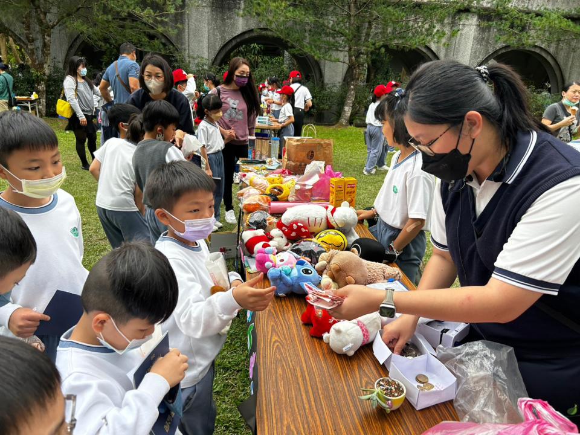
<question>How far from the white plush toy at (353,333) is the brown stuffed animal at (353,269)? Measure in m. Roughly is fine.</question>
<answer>0.3</answer>
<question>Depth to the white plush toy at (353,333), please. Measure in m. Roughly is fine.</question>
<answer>1.5</answer>
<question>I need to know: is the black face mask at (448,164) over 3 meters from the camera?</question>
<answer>No.</answer>
